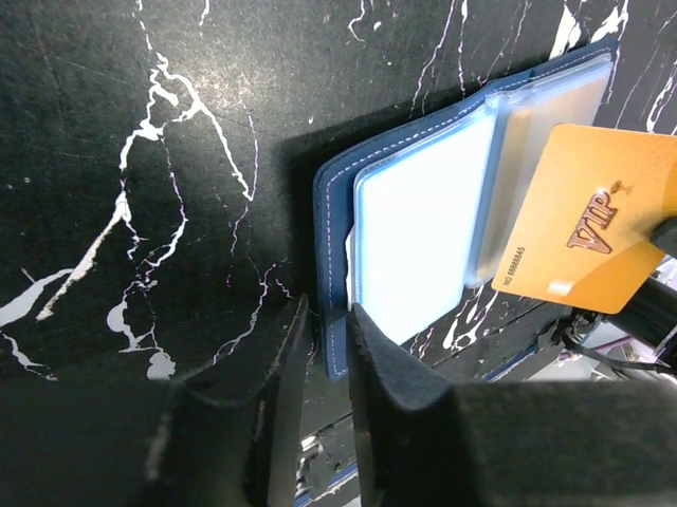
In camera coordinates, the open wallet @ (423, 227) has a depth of 14.5 centimeters.
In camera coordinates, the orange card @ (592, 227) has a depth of 15.4 centimeters.
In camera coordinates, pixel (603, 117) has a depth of 21.1 centimeters.
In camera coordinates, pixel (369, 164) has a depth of 11.5 centimeters.
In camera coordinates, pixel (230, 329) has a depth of 13.6 centimeters.
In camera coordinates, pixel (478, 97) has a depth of 13.7 centimeters.
